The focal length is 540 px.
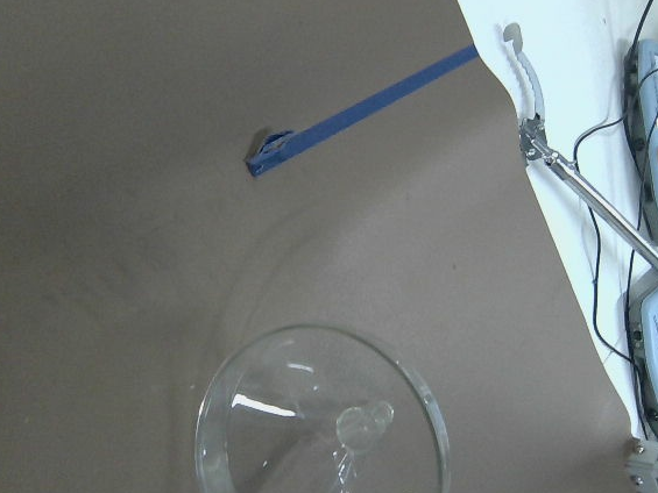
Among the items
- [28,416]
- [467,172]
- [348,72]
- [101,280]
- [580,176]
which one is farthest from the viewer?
[580,176]

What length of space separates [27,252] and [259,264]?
0.11 meters

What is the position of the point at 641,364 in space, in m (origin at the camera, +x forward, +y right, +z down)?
(0.694, 0.407, 0.154)

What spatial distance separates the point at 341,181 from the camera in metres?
0.32

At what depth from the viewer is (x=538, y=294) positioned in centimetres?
42.2

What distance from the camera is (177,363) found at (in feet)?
0.83

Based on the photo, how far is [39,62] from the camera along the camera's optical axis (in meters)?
0.23

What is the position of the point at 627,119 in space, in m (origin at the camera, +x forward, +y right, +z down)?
(0.761, 0.421, -0.180)

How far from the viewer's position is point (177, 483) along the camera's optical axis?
0.809 feet

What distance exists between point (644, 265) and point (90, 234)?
29.05 inches

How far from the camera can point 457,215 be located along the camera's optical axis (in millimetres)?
377

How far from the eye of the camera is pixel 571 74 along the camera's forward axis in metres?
0.69

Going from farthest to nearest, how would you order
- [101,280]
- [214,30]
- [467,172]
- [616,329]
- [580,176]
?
1. [616,329]
2. [580,176]
3. [467,172]
4. [214,30]
5. [101,280]

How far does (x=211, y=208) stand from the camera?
272mm

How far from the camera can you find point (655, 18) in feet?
2.81

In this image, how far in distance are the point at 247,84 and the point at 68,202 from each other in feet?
0.37

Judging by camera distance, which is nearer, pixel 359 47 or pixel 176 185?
pixel 176 185

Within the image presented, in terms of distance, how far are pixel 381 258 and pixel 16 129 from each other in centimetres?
20.1

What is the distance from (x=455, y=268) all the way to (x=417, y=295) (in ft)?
0.14

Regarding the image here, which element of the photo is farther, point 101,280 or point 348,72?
point 348,72

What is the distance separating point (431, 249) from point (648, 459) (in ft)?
0.95

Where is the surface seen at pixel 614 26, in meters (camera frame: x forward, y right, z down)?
(0.775, 0.409, -0.317)

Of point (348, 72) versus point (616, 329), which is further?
point (616, 329)
